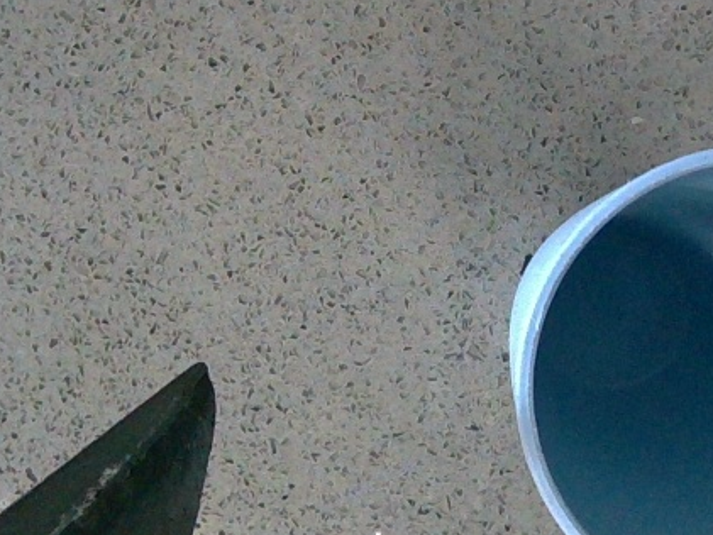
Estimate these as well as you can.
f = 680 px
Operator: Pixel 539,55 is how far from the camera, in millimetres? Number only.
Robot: 205
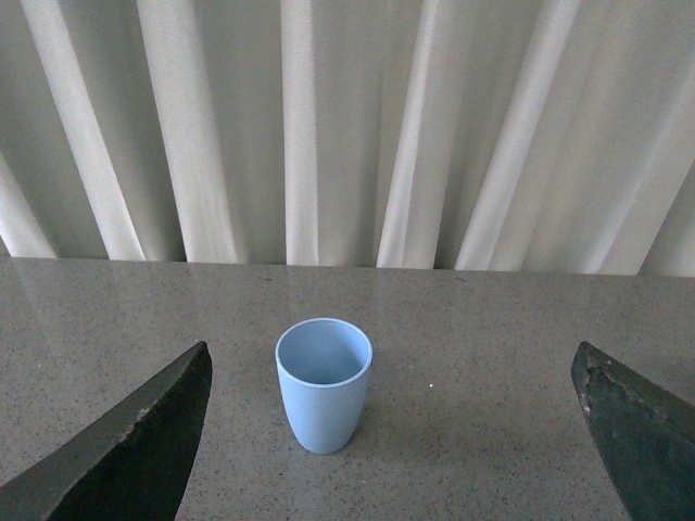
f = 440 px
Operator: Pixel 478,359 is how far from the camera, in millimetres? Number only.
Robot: 487
